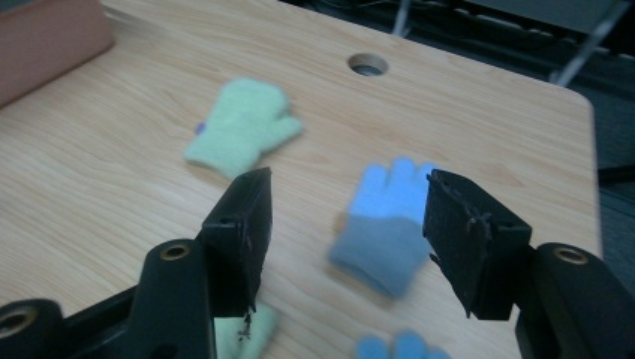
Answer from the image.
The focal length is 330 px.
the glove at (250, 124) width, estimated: 11 cm
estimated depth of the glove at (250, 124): 28 cm
